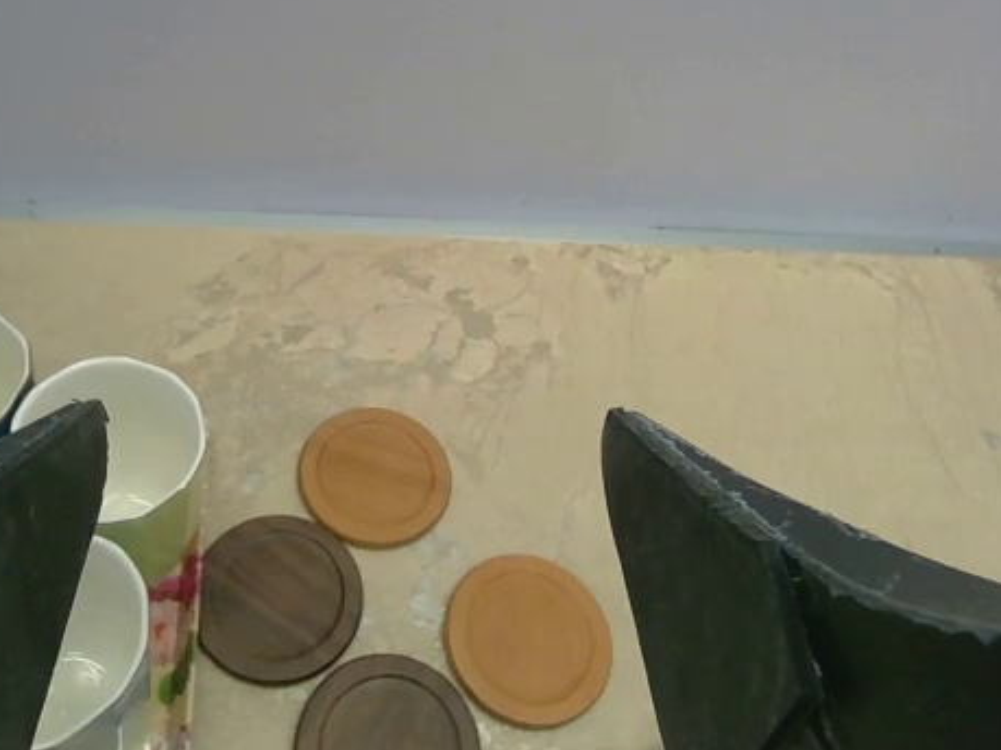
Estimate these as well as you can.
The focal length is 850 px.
Question: Which vertical edge of the frame is the closest one to the pale green cup, right or left? Format: JSON
Answer: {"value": "left"}

Question: Suppose someone pokes the pale green cup so it slides left in the picture; does it go away from the centre or toward the centre of the frame? Format: JSON
Answer: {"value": "away from the centre"}

Question: If this photo were mirrored side-to-side, on which side of centre would the dark coaster seen at (282, 583) be: left or right? Format: JSON
Answer: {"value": "right"}

